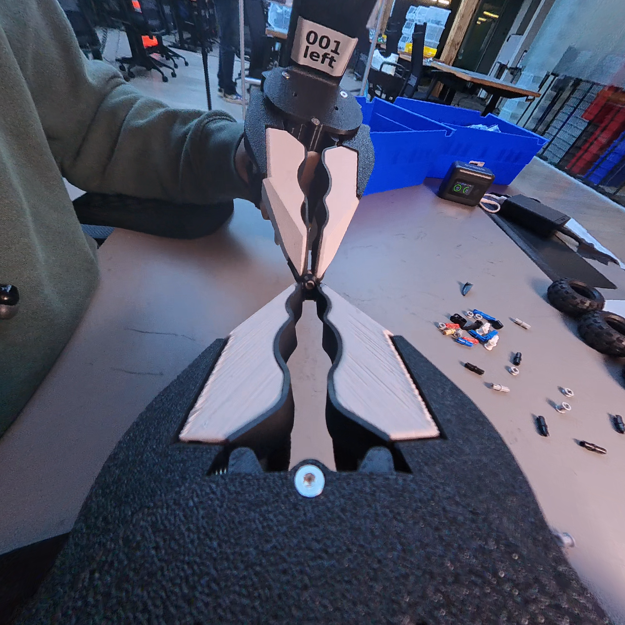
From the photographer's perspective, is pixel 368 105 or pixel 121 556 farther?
pixel 368 105

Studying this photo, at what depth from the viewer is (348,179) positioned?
17.5 cm

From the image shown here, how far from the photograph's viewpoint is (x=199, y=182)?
0.287m

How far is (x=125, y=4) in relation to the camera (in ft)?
9.758

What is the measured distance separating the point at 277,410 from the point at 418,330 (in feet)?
0.762

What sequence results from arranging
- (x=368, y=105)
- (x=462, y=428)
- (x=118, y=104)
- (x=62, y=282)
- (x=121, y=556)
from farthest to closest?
(x=368, y=105) → (x=118, y=104) → (x=62, y=282) → (x=462, y=428) → (x=121, y=556)

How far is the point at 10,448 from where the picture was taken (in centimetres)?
15.3

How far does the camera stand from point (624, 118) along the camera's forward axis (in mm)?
3316

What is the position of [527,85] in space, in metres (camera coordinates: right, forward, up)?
(3.628, 4.424, 3.837)

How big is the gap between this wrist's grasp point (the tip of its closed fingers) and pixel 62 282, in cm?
20.6

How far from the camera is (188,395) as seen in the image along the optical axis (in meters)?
0.073

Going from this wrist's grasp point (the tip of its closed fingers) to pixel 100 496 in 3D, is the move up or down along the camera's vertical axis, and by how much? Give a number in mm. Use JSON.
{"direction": "down", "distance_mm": 51}

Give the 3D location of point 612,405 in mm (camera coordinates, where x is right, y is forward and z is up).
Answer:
(279, 244, -86)

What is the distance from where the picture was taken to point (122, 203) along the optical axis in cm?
30.2

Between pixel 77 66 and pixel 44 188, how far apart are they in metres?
0.142

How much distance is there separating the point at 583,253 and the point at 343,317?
587mm

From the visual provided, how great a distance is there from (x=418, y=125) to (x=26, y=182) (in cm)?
60.5

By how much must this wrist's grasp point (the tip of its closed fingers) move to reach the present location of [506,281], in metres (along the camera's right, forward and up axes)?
(0.265, 0.206, 0.029)

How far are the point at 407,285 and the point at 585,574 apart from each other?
0.251 m

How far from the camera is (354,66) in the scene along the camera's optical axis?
153.70 inches

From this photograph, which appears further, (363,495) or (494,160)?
(494,160)

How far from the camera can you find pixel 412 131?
409mm

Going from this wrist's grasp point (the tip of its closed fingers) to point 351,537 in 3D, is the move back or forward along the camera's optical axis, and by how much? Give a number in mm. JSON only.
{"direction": "back", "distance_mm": 108}

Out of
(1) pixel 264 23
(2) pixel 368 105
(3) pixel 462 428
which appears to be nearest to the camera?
(3) pixel 462 428

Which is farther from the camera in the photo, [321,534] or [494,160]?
[494,160]

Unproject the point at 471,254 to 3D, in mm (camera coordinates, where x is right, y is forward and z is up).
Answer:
(238, 393, 88)

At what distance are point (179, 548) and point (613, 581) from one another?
0.260m
